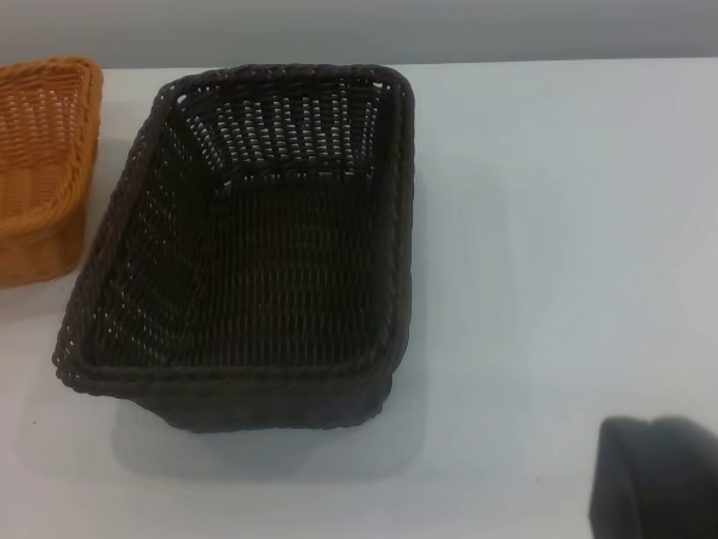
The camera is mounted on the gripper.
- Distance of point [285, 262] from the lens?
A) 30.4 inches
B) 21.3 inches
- B
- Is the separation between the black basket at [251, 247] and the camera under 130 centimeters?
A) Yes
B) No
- A
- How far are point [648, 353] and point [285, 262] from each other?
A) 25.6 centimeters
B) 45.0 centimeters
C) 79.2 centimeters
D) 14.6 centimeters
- A
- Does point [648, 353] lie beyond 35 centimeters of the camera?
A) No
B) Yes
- B
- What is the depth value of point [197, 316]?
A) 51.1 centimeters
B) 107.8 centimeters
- A
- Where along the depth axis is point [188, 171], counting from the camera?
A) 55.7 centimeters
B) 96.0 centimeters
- A
